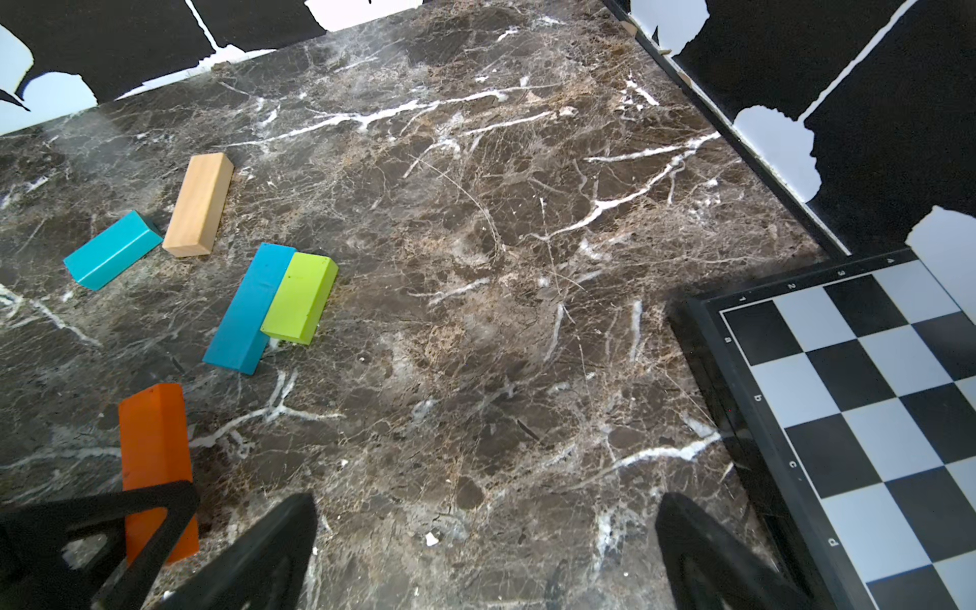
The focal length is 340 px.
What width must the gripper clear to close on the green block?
About 3 cm.
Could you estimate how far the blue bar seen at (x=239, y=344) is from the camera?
About 23 cm.
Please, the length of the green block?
About 6 cm.
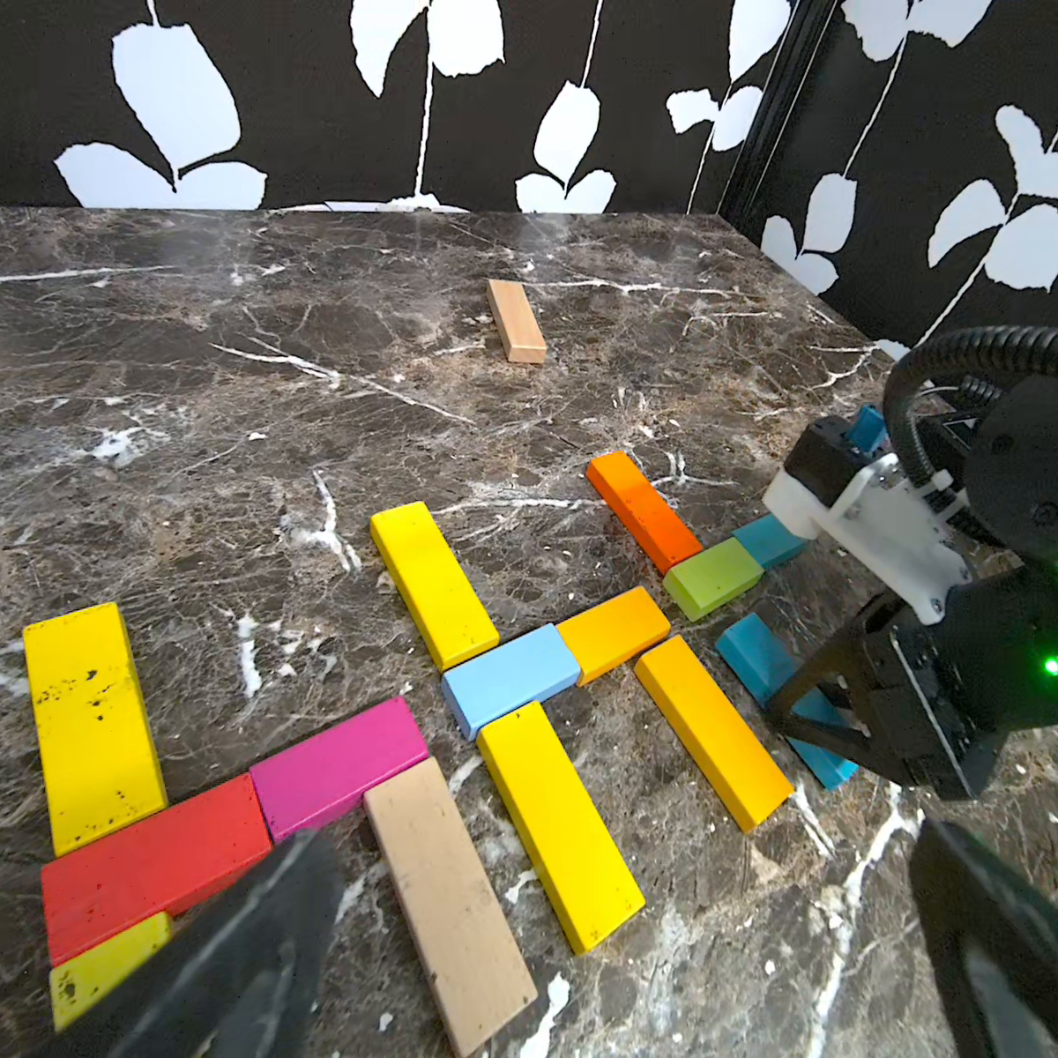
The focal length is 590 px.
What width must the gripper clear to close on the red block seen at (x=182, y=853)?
About 3 cm.
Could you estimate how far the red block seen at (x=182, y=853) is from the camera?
About 20 cm.
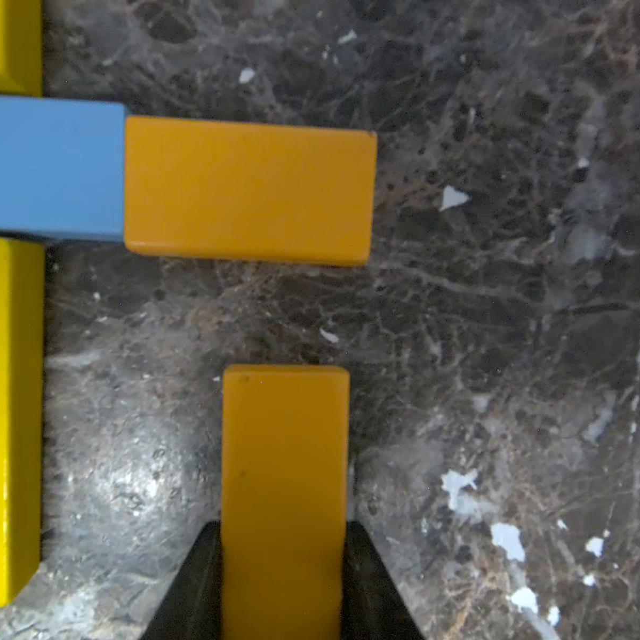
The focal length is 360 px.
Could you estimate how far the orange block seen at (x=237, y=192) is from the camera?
About 9 cm.
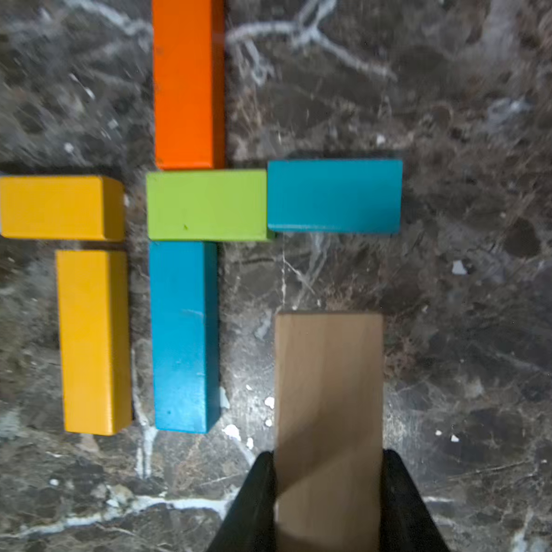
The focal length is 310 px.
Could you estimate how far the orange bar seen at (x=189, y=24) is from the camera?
About 14 cm.
